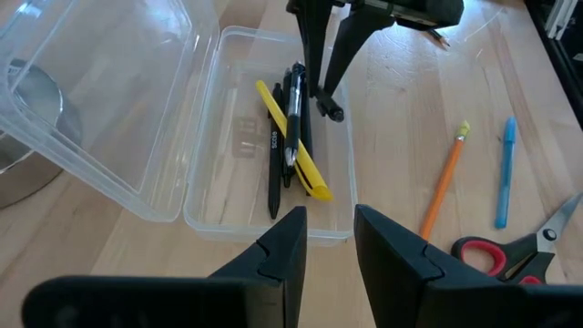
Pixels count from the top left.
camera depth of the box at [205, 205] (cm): 23.1
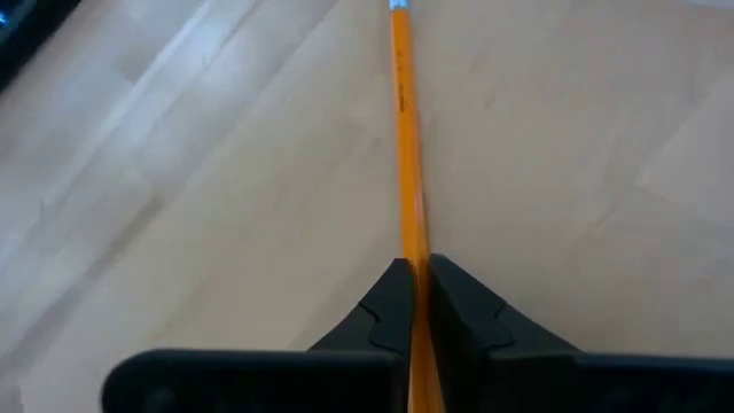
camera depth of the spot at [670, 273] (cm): 8.1
